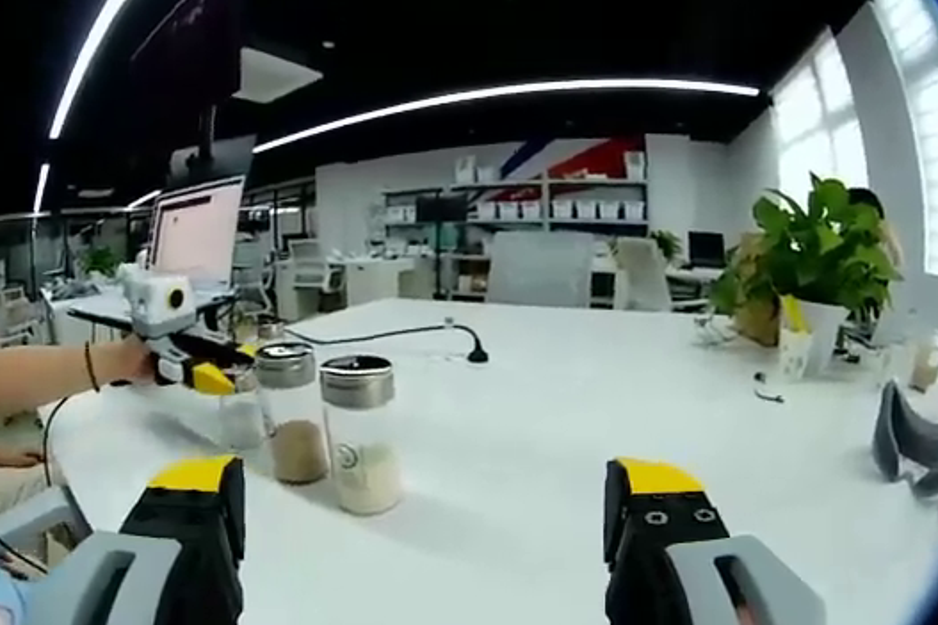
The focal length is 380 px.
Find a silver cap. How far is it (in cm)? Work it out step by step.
Pixel: (356, 383)
Endpoints: (321, 381), (392, 381)
Apparent size = 392 - 321 = 71 px
True size ≈ 5.1 cm
Depth = focal length · true size / apparent size = 380 · 5.1 / 71 = 27.3 cm
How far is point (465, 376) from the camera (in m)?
0.590
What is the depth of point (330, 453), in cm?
27.0
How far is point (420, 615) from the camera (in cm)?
16.5
